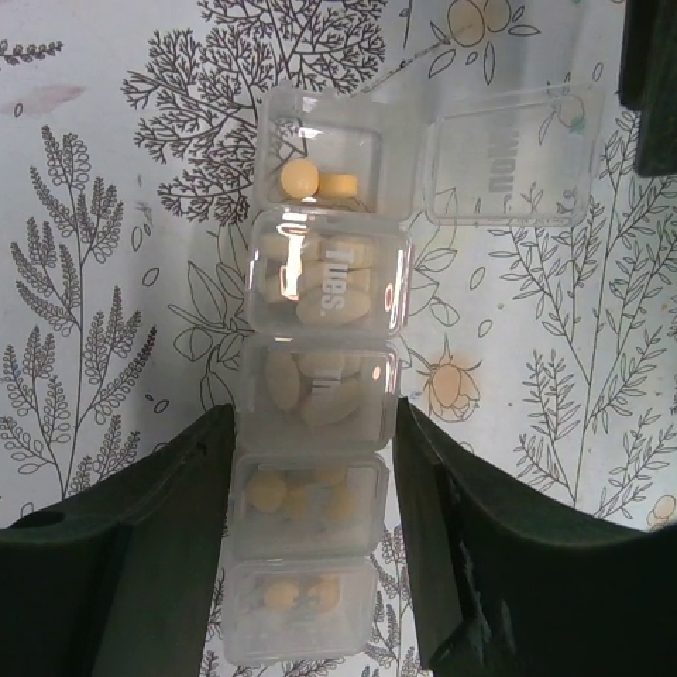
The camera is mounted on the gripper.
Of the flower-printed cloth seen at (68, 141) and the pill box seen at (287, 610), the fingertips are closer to the pill box.
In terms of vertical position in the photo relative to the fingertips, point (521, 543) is further down.
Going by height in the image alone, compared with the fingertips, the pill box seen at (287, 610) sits lower.
